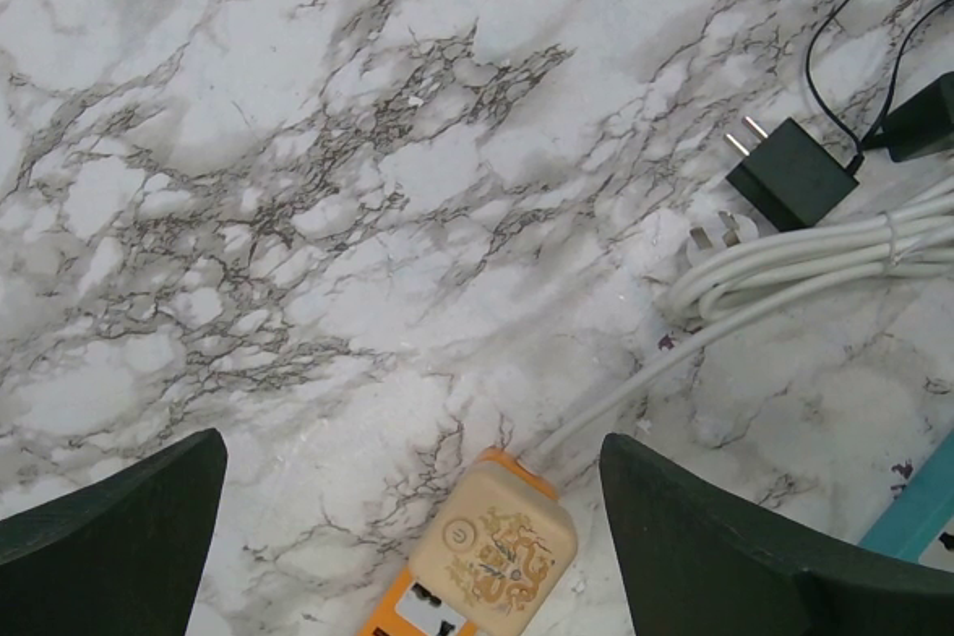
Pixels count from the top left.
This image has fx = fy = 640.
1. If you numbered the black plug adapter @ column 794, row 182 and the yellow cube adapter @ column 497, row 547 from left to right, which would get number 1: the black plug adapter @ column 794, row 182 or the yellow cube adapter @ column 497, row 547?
the yellow cube adapter
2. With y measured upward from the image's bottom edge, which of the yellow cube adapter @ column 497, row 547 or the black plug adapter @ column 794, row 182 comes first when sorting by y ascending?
the yellow cube adapter
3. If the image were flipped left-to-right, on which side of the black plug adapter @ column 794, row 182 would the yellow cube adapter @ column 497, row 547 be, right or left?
right
